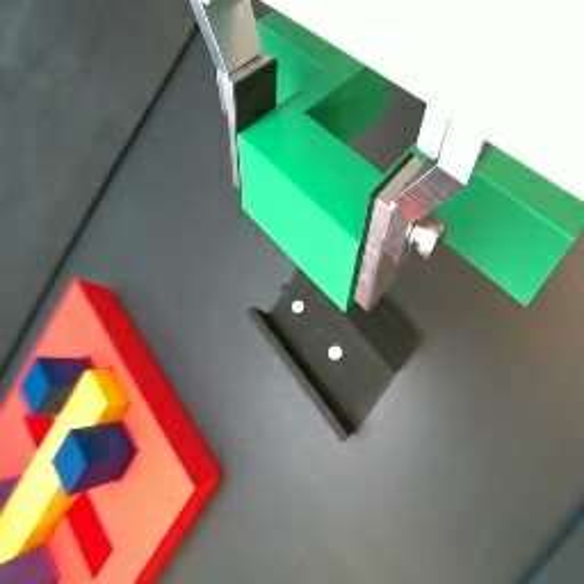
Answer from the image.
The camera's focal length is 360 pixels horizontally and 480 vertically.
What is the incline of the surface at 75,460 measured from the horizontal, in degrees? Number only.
1

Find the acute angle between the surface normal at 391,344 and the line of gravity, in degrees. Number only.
52

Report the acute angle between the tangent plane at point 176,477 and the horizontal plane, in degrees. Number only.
0

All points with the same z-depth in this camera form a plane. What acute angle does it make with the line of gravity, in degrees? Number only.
68

